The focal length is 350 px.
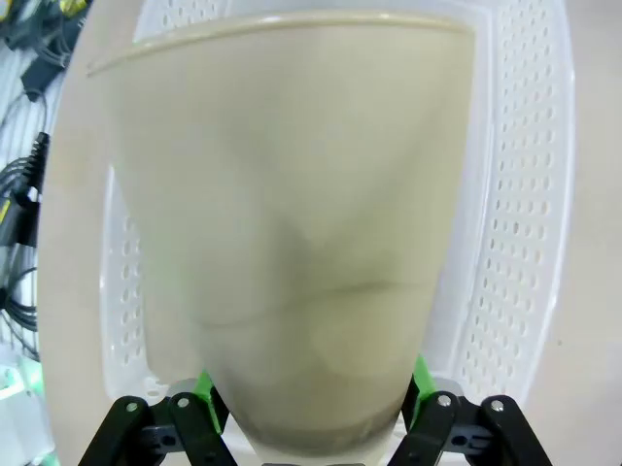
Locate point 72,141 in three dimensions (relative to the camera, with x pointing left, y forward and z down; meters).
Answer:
(0.182, 0.215, -0.079)

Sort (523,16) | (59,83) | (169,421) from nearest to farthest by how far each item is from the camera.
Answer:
(169,421)
(523,16)
(59,83)

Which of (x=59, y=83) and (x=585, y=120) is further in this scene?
(x=59, y=83)

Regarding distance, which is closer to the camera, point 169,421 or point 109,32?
point 169,421

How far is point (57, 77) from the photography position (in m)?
0.349

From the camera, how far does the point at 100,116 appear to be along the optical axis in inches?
8.39

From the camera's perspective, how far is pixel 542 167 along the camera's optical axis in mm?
204

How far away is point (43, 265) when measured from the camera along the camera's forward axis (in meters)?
0.223

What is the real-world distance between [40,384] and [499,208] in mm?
597

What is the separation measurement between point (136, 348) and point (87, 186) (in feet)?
0.399

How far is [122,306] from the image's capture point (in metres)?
0.221

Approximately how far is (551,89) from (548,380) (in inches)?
8.61

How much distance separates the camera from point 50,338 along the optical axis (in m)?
0.227

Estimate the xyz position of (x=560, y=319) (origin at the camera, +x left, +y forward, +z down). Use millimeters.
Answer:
(-182, 210, 55)

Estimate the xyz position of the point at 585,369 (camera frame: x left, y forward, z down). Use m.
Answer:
(-0.221, 0.211, 0.101)

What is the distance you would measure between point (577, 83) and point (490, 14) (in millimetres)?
88

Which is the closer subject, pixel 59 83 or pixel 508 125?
pixel 508 125

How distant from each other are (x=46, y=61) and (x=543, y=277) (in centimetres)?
60.6

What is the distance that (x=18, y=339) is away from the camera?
0.380 meters

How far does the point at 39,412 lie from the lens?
37.2 cm

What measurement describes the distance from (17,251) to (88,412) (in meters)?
0.291

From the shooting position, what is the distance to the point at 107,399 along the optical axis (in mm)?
227

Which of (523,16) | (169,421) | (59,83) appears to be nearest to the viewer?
(169,421)
